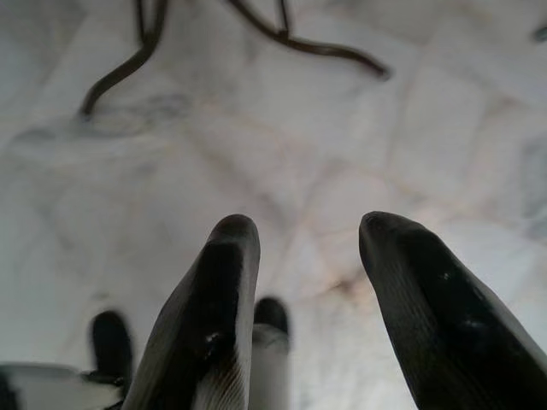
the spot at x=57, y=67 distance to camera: 0.837 m
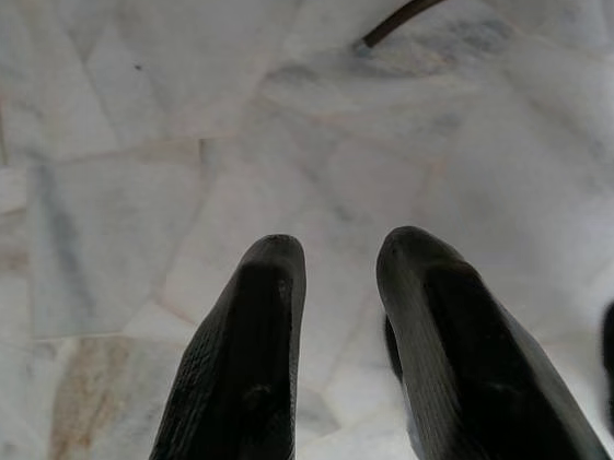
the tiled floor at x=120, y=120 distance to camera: 0.849 m
